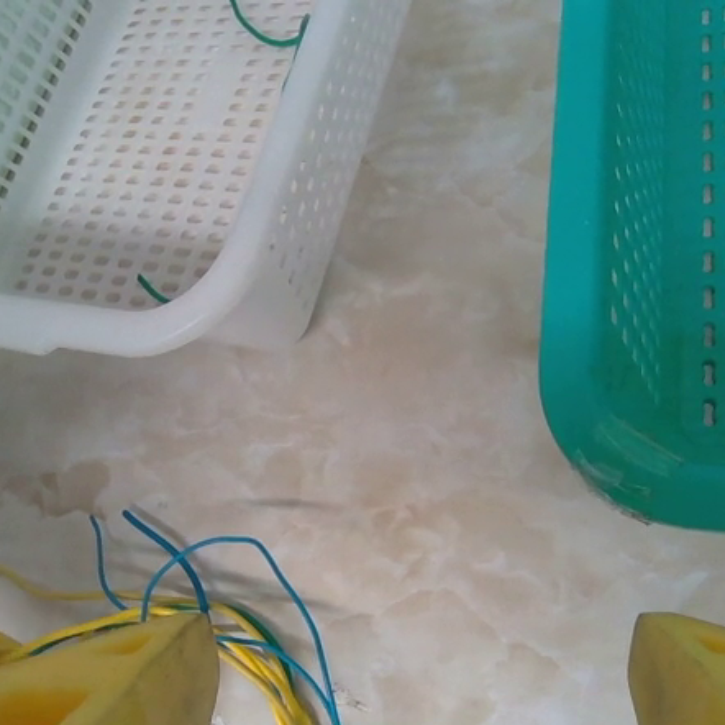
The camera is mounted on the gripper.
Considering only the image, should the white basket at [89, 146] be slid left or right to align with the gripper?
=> right
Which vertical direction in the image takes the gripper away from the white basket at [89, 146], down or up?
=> down
